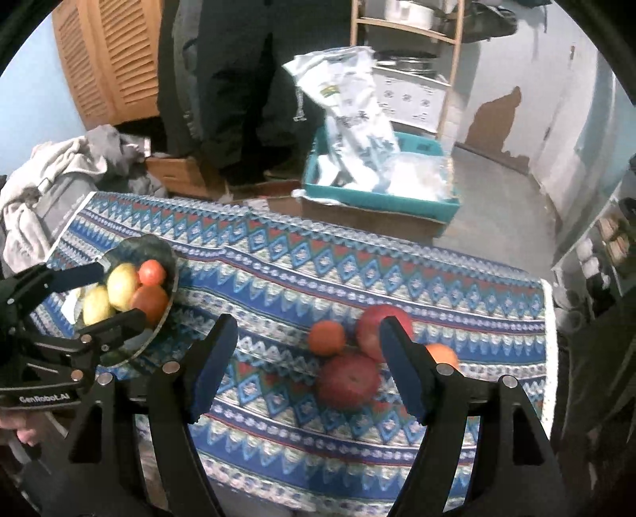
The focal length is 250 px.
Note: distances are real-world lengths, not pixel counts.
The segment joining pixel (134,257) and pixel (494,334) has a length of 63.0 cm.
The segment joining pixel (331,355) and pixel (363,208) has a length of 32.9 cm.
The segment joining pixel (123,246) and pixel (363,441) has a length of 49.5 cm.
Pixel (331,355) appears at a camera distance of 27.2 cm.
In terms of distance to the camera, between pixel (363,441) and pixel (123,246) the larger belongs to pixel (123,246).
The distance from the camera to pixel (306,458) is 21.4 cm.
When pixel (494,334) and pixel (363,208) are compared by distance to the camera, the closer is pixel (494,334).
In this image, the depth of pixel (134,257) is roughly 37.1 cm.
